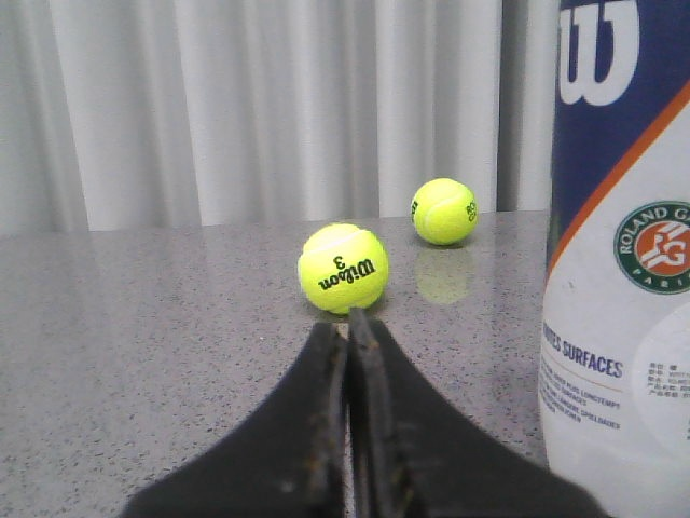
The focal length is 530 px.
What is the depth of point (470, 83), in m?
0.621
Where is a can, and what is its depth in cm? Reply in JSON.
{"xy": [621, 271], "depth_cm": 17.5}
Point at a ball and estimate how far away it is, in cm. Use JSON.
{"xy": [342, 269], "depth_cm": 36.7}
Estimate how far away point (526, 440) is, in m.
0.256
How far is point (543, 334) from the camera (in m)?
0.209
